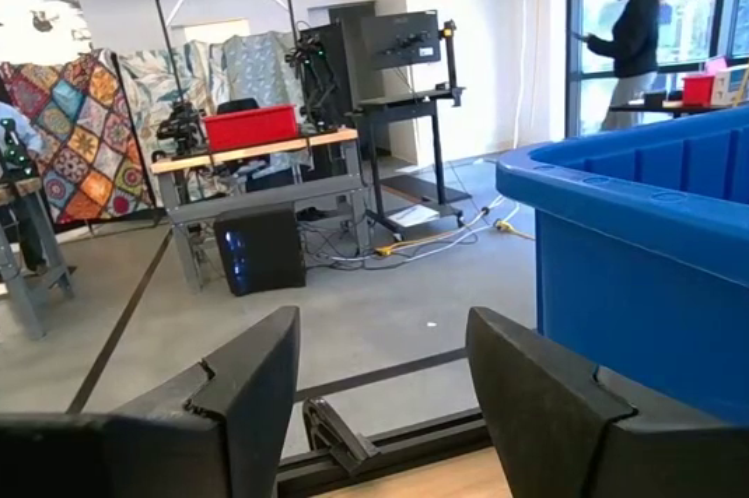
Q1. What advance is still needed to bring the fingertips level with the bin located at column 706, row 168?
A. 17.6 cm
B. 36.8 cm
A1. A

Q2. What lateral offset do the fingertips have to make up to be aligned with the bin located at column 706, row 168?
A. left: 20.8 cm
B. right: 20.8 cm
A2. B

